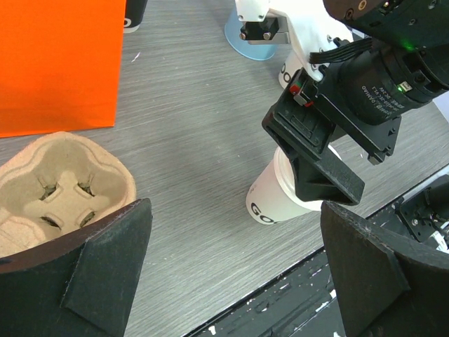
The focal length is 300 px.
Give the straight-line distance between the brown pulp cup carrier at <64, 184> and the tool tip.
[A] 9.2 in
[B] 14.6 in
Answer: A
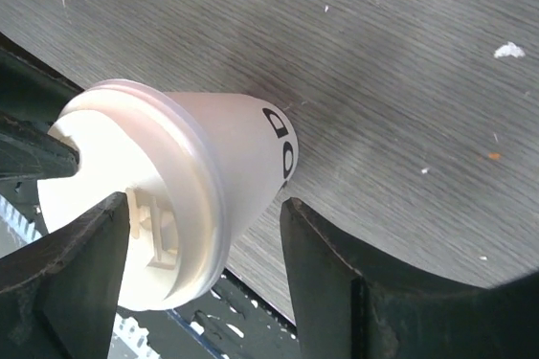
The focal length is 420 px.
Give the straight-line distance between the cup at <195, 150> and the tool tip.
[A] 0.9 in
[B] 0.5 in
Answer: A
